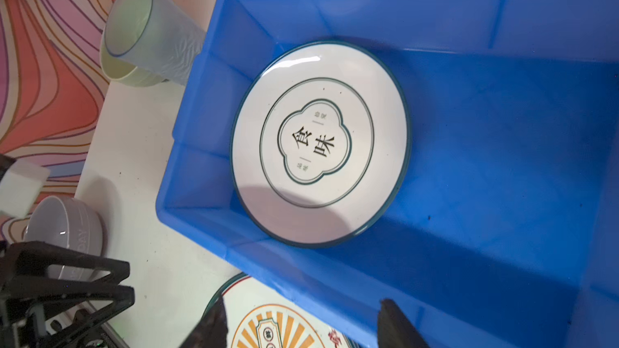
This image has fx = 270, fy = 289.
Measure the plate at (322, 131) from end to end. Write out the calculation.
True span ~ 19.2 cm
Endpoints: (320, 42), (320, 245)
Apparent span = 245 - 42 = 203 px
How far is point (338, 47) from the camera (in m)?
0.280
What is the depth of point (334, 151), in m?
0.284
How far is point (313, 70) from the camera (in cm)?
29.9
